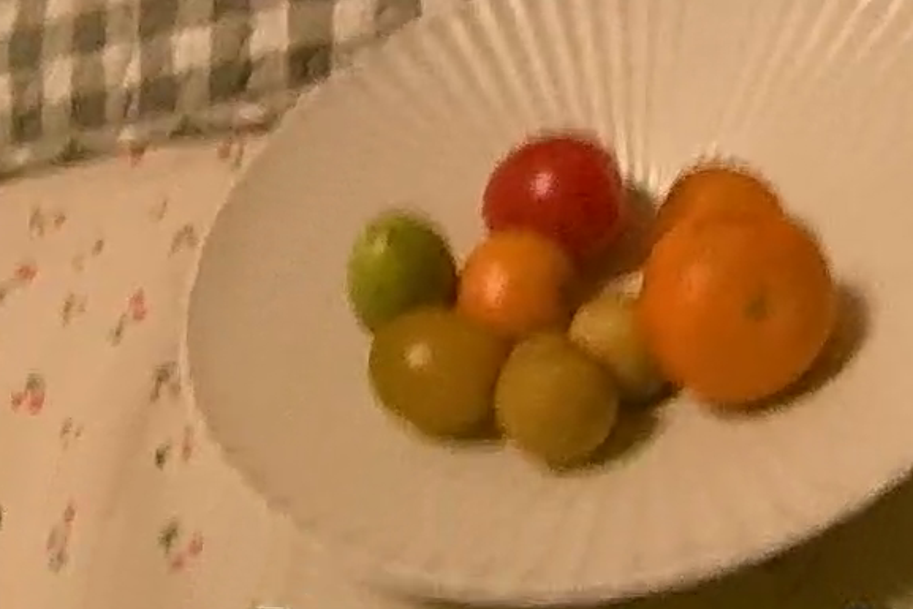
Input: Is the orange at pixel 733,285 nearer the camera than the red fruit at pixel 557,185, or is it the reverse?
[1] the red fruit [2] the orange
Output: [2] the orange
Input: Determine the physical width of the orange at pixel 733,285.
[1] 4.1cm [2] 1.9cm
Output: [1] 4.1cm
